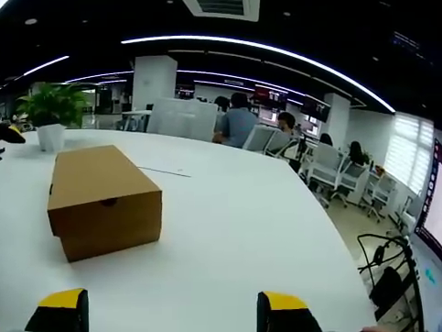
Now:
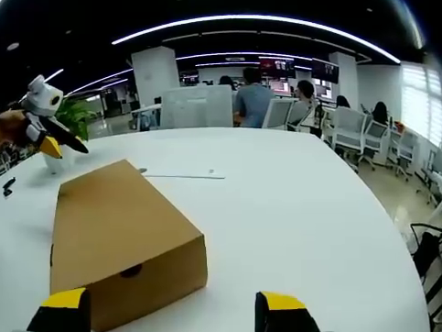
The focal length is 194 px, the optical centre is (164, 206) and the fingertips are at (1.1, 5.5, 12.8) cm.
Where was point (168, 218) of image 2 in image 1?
[139, 179]
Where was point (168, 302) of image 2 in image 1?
[128, 245]
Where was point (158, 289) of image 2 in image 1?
[123, 227]
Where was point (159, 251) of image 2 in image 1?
[130, 193]
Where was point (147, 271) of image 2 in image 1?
[118, 206]
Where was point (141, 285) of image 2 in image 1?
[110, 218]
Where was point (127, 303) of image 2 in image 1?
[96, 234]
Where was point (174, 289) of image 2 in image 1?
[136, 232]
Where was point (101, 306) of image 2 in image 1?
[75, 231]
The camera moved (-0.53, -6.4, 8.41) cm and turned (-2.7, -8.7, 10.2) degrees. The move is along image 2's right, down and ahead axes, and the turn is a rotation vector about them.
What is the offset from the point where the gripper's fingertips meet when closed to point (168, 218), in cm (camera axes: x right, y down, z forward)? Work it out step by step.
Match in image 1: (139, 179)
Lens distortion: small
Without the rotation = (139, 179) rotated by (2.7, 8.7, -10.2) degrees = (163, 172)
Disparity in y = 172 - 218 = -46 px
Pixels from centre = 172 - 206 = -34 px
Depth = (focal length × move down - pixels from centre × move ahead) / disparity = (194 × (-6.4) - (-34) × 8.41) / (-46) = (-1241.6 - (-285.94)) / (-46) = -955.66 / (-46) = 20.8 cm
Right of the camera = (x - centre x) × depth / focal length = (168 - 164) × 20.8 / 194 = 0.4 cm
Down from the camera = (y - centre y) × depth / focal length = (218 - 206) × 20.8 / 194 = 1.3 cm
Offset = (right, down, depth) - fingertips = (0.4, 1.3, 20.8) - (1.1, 5.5, 12.8) = (-0.7, -4.2, 8.0) cm
Between the fingers? no
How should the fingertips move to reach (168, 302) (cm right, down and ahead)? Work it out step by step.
Match in image 1: (128, 245)
Lens distortion: too large to triangulate
Estimated depth ≈ 21.2 cm
Right of the camera ≈ 0.5 cm
Down from the camera ≈ 11.4 cm
Offset = (right, down, depth) - fingertips = (0.5, 11.4, 21.2) - (1.1, 5.5, 12.8) = (-0.6, 5.9, 8.4) cm
Between the fingers? no
